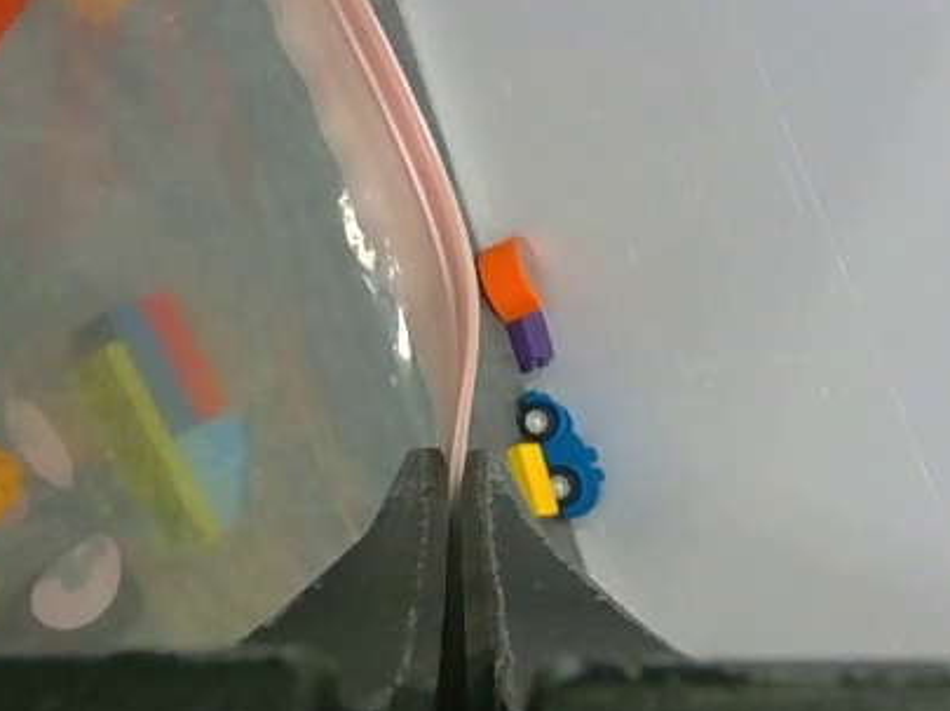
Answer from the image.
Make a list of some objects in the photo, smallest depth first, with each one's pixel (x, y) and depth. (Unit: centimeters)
blue toy car: [575, 475]; 71.1 cm
orange and purple toy: [510, 292]; 74.2 cm

